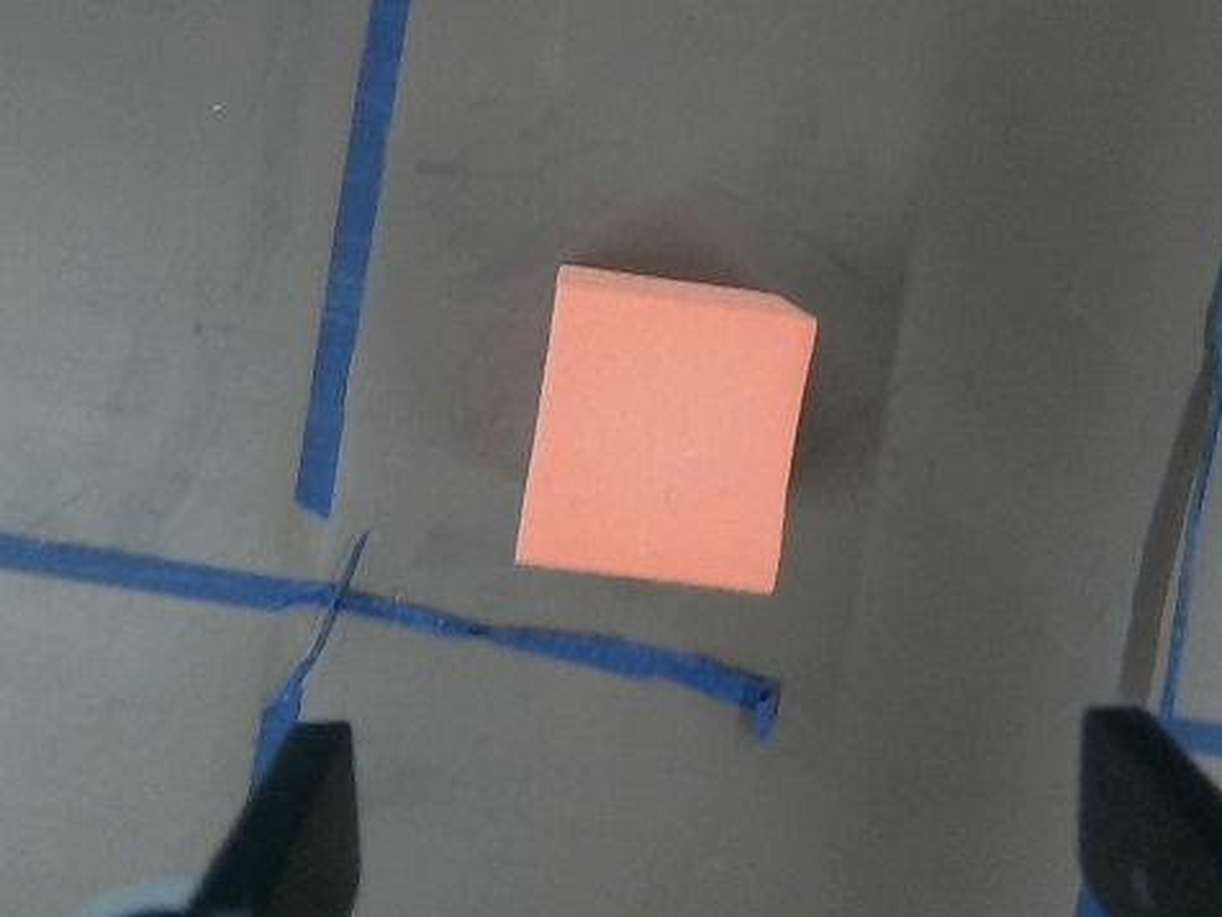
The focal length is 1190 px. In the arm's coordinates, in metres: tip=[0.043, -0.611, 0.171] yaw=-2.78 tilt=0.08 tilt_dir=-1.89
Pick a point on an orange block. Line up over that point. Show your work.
Orange block: pixel (676, 378)
Spot straight below the gripper: (654, 546)
Gap right in the image: about 0.006 m
Gap up in the image: about 0.038 m
Image right, in the arm's axes = (cos(yaw), sin(yaw)) = (cos(-2.78), sin(-2.78)) = (-0.935, -0.354)
Image up, in the arm's axes = (-sin(yaw), cos(yaw)) = (0.354, -0.935)
Move = gap right * image right + gap up * image up = 0.006 * (-0.935, -0.354) + 0.038 * (0.354, -0.935) = (0.008, -0.038) m
New position = tip + move = (0.043, -0.611) + (0.008, -0.038) = (0.051, -0.649) m
Distance to move = sqrt(0.008^2 + (-0.038)^2) = 0.039 m
Lined up to begin with (within 0.02 m)? 0.039 >= 0.02, so no
